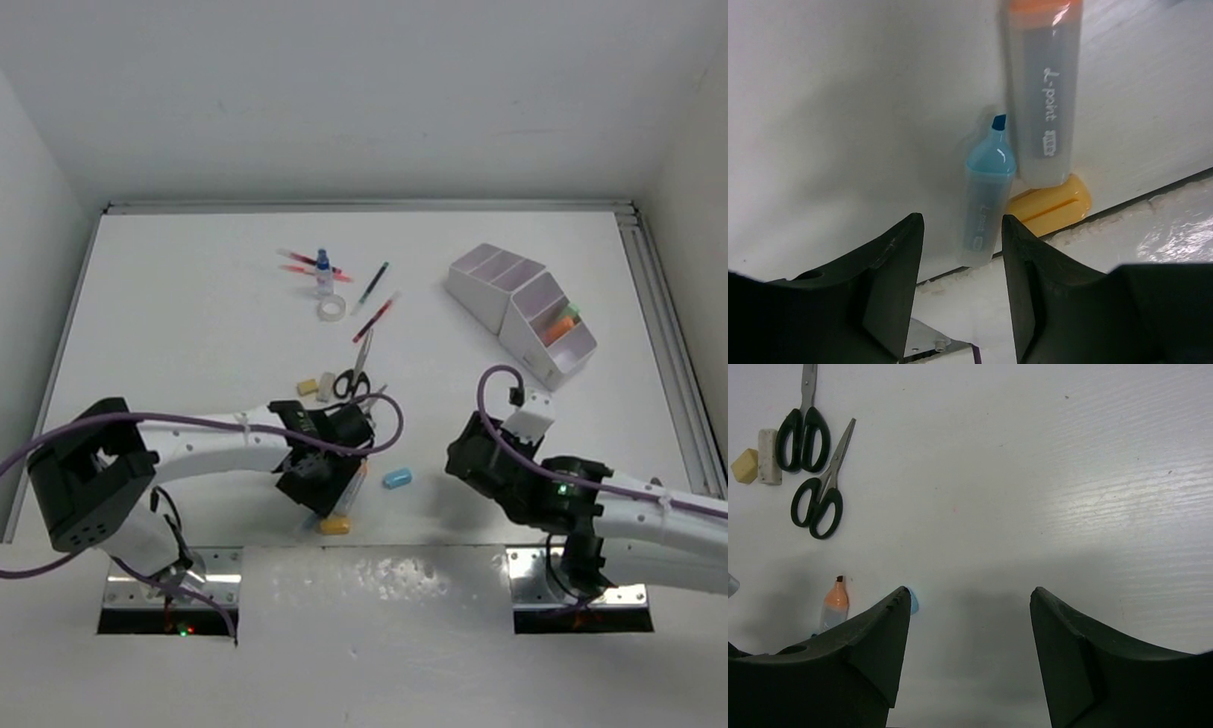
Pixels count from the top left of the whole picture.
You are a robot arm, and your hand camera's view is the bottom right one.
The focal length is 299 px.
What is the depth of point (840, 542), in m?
0.28
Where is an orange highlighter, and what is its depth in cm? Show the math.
Pixel: (835, 603)
Endpoints: (824, 603), (848, 607)
Apparent size = √((848 - 824)² + (607 - 603)²) = 24 px
Actual size ≈ 2.3 cm
Depth = focal length × actual size / apparent size = 299 × 2.3 / 24 = 28.7 cm
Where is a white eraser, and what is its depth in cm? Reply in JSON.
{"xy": [769, 456], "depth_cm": 29.3}
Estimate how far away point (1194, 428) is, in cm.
18.2
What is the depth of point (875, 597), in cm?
26.4
